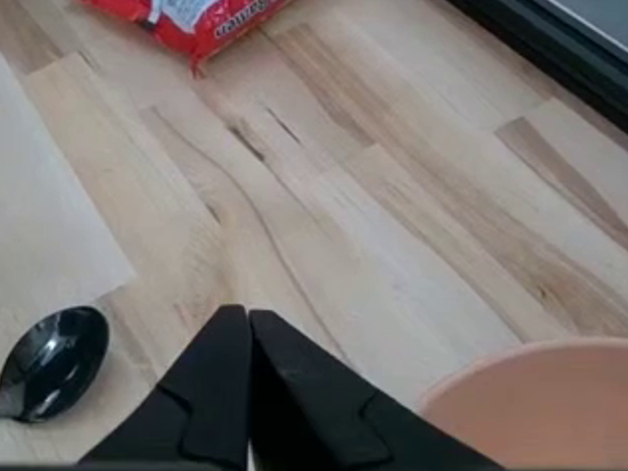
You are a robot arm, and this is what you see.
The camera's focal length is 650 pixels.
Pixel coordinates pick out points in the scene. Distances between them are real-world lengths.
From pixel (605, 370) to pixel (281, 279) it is 5.0 in.
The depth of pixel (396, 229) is 11.6 in.
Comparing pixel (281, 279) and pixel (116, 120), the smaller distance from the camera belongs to pixel (281, 279).
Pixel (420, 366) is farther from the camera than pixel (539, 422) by 2.5 in.
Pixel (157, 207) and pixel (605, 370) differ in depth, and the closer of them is pixel (605, 370).
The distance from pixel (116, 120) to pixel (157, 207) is 2.4 in.
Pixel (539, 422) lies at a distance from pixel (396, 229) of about 4.5 in.
